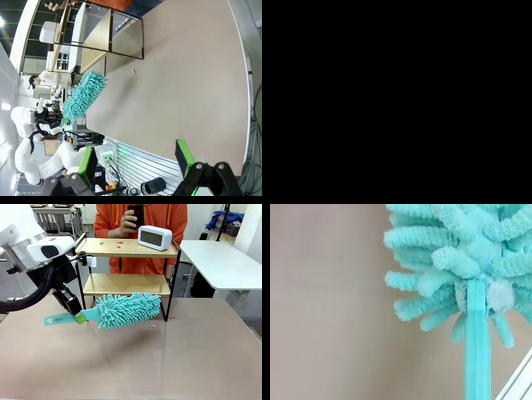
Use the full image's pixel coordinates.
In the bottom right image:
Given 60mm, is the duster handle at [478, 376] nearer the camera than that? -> no
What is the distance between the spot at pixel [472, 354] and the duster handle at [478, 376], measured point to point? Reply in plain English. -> Straight-line distance, the spot at pixel [472, 354] to the duster handle at [478, 376]: 9mm.
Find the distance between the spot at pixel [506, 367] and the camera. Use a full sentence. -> In camera coordinates, the spot at pixel [506, 367] has a depth of 386mm.
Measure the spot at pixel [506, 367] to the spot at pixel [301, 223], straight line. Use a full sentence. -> A straight line from the spot at pixel [506, 367] to the spot at pixel [301, 223] would be 284mm long.
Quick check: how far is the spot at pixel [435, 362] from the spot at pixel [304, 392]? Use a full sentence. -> The distance separating the spot at pixel [435, 362] and the spot at pixel [304, 392] is roughly 150mm.
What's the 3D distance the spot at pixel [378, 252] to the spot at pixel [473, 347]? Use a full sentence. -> The distance separating the spot at pixel [378, 252] and the spot at pixel [473, 347] is roughly 259mm.
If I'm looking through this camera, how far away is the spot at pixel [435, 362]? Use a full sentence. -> Along the camera's viewing axis, the spot at pixel [435, 362] is 379mm out.
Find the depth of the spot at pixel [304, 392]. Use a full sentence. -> The spot at pixel [304, 392] sits 366mm from the camera.
